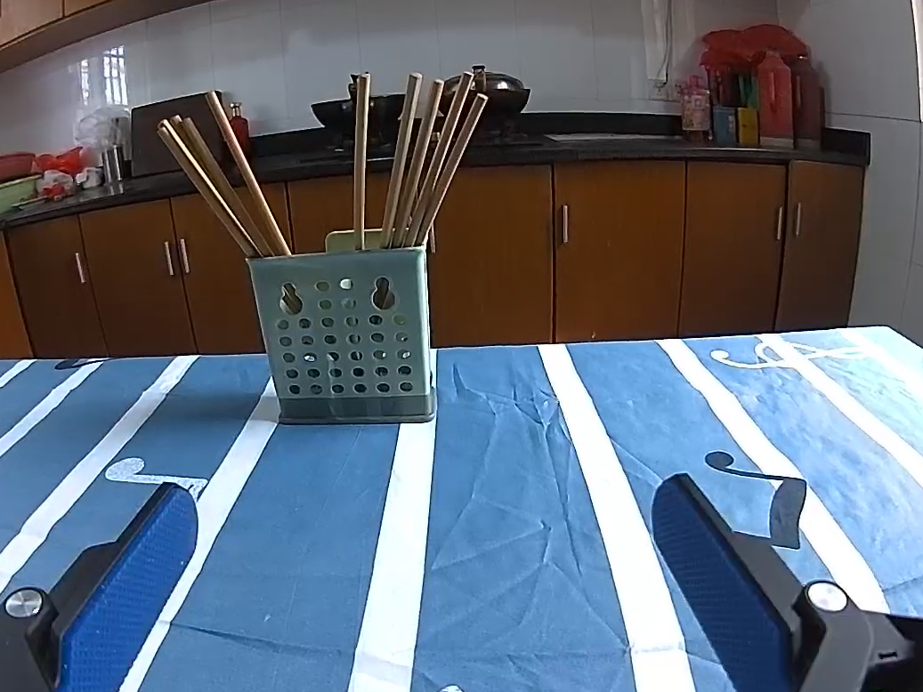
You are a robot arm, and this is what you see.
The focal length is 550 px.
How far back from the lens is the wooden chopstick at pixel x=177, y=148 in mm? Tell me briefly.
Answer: The wooden chopstick at pixel x=177, y=148 sits 329 mm from the camera.
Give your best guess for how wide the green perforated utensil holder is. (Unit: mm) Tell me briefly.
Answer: Edge to edge, the green perforated utensil holder spans 128 mm.
